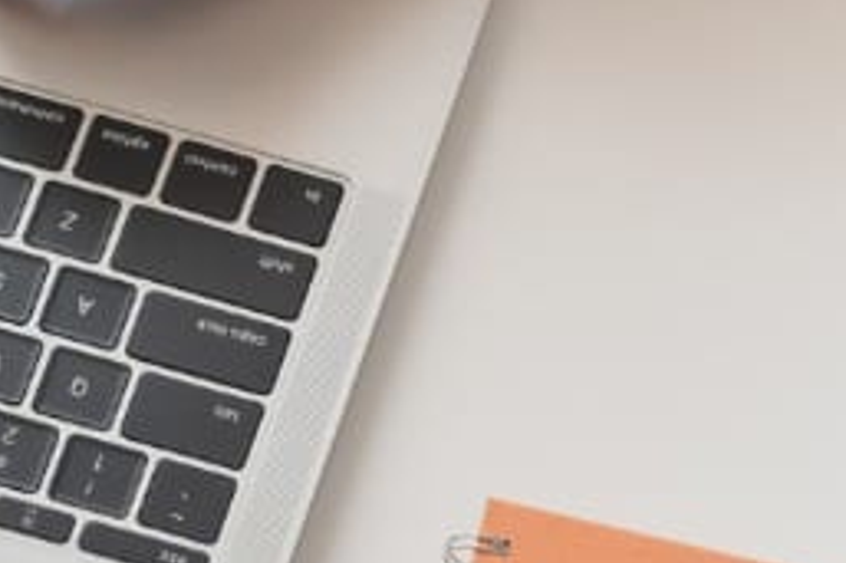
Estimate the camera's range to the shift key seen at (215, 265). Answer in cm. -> 91.4 cm.
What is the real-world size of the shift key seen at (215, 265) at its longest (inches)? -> 1.5 in.
